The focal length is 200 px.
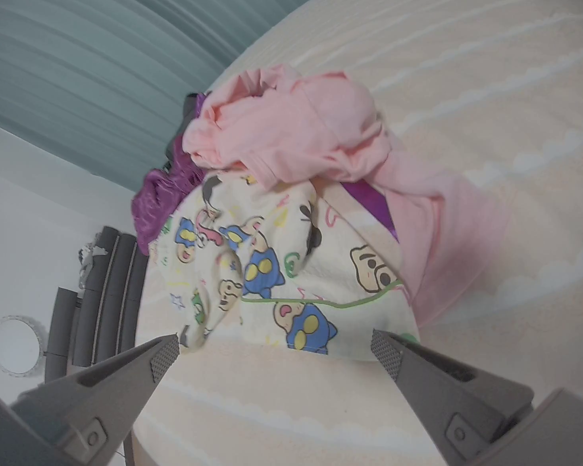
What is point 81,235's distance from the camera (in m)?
1.40

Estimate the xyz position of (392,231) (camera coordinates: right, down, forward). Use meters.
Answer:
(0.070, -0.001, 0.136)

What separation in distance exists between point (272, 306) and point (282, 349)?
0.123 feet

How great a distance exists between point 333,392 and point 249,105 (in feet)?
0.93

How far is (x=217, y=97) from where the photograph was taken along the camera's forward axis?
0.25 m

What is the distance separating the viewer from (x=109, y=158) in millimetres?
1347

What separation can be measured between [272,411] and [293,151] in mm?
205

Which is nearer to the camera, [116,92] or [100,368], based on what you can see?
[100,368]

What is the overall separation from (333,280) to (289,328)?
52 millimetres

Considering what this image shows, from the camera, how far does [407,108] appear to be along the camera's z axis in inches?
6.47

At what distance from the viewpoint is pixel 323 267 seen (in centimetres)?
16.2

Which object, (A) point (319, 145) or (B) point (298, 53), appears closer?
(A) point (319, 145)

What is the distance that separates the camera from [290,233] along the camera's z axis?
0.16 m

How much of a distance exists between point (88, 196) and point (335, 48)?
7.046ft

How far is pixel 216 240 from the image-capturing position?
20.4 centimetres

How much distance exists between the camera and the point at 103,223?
1378 millimetres

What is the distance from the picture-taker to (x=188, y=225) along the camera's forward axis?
9.04 inches

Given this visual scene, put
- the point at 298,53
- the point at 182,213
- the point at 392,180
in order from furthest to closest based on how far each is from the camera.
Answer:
the point at 298,53 > the point at 182,213 > the point at 392,180

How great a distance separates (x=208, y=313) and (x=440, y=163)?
266 millimetres

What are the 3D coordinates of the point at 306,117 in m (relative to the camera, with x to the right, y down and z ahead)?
(0.013, -0.086, 0.142)

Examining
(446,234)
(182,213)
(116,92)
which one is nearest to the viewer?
(446,234)

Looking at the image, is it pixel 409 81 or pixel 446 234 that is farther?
pixel 409 81

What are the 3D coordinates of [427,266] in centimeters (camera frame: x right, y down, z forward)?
(8.2, 2.0, 11.2)
